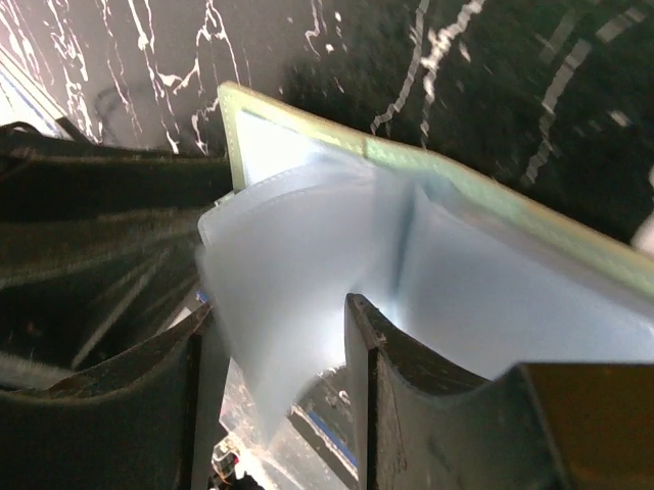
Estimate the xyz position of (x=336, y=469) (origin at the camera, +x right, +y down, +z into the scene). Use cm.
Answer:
(0.7, 16.9, 33.1)

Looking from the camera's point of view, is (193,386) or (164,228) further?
(164,228)

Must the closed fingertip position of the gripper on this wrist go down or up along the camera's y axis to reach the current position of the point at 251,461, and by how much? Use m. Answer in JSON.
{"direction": "down", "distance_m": 0.315}

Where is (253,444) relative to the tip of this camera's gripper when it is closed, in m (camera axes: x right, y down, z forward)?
(-0.084, 0.248, 0.435)

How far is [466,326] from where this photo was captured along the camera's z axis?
5.10 inches

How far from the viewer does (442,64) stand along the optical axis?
4.00 inches

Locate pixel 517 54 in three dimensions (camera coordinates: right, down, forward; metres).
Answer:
(0.038, -0.038, 0.089)

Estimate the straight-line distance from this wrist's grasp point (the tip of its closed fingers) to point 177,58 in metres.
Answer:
0.116

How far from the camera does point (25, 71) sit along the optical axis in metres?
0.402

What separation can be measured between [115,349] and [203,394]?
0.062 m

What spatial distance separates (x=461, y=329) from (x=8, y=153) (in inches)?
5.54

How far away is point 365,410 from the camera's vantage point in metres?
0.101

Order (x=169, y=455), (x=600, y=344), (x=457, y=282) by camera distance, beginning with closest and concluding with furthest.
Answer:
(x=169, y=455) < (x=600, y=344) < (x=457, y=282)

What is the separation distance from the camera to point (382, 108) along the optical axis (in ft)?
0.396

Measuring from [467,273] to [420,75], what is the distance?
0.052 m

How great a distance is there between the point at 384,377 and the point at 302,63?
97mm

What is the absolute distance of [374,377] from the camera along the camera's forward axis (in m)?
0.089

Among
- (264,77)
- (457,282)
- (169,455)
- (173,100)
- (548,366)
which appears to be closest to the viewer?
(548,366)

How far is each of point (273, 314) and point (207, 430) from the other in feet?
0.144

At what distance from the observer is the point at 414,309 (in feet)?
0.468

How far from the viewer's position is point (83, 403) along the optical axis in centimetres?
4.8

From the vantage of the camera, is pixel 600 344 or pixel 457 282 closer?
pixel 600 344

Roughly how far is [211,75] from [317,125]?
0.064 m

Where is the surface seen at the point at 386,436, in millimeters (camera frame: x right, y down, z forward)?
(10, 33, 76)

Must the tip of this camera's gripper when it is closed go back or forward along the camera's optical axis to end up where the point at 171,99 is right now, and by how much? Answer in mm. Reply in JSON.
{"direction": "forward", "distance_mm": 61}

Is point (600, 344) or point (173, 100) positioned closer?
point (600, 344)

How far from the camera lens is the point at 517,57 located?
8.9 cm
